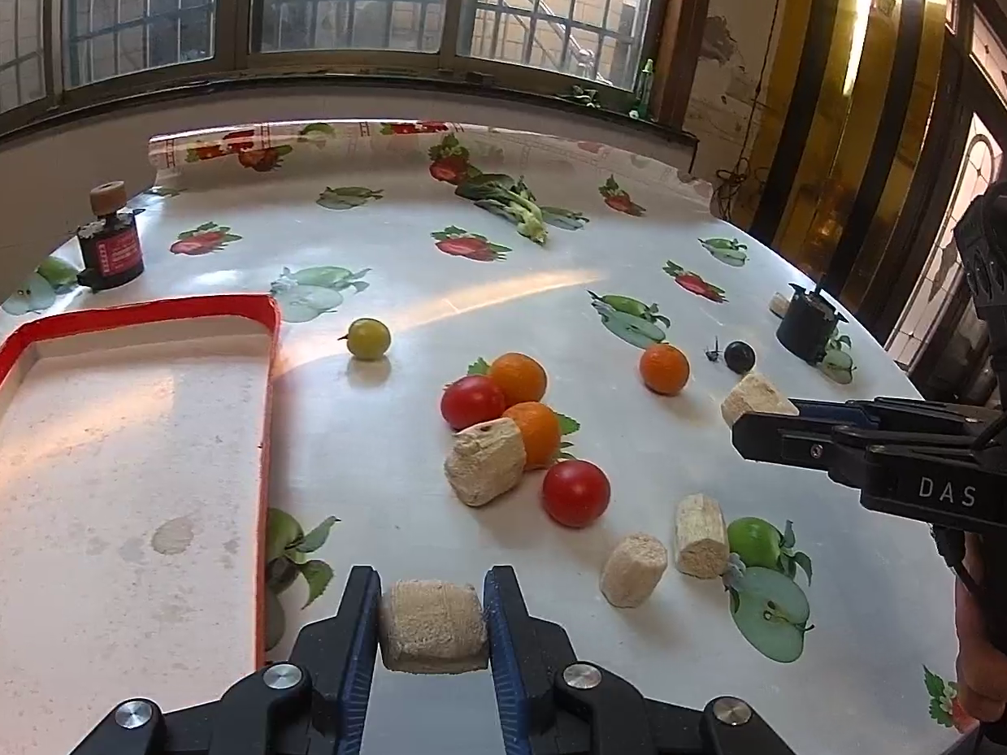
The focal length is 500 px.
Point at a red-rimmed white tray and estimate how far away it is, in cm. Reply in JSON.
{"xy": [73, 555], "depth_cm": 18.6}
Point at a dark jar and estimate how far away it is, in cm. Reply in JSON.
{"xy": [110, 239], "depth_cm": 33.8}
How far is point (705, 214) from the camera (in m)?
0.703
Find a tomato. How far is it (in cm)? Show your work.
Location: (575, 488)
Edge pixels: (575, 460), (575, 527)
Size in the image = 527 − 460 = 67 px
Physical size ≈ 3.1 cm
Distance from the camera = focal length × physical size ÷ size in the image = 500 × 3.1 ÷ 67 = 23.1 cm
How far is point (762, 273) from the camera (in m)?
0.541
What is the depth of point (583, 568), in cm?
21.9
